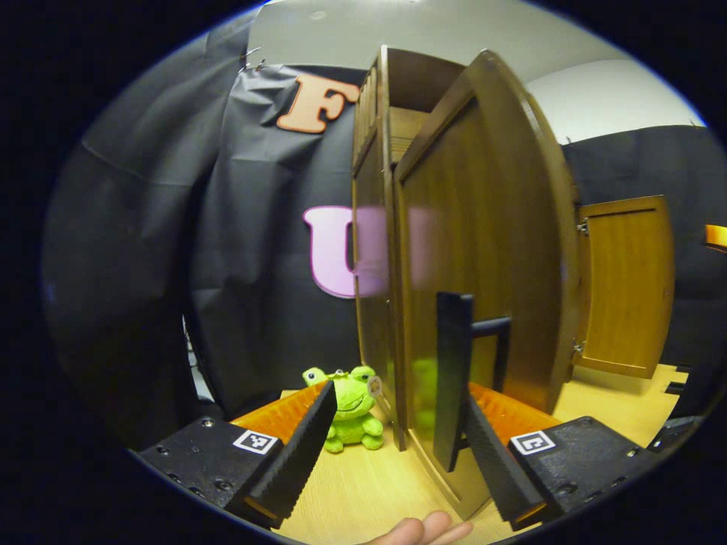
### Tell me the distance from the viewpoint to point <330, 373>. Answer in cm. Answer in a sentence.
The distance between the camera and point <330, 373> comes out to 68.9 centimeters.

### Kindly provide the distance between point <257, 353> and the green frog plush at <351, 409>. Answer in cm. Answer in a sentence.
From point <257, 353> to the green frog plush at <351, 409> it is 32.7 centimeters.

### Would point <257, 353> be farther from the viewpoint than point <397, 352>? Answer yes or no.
yes

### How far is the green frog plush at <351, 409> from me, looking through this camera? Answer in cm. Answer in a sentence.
Relative to the camera, the green frog plush at <351, 409> sits at a depth of 36.6 centimeters.

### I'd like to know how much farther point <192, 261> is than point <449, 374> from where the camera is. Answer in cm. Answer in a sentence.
Seen from the camera, point <192, 261> lies further off than point <449, 374> by about 31.9 centimeters.

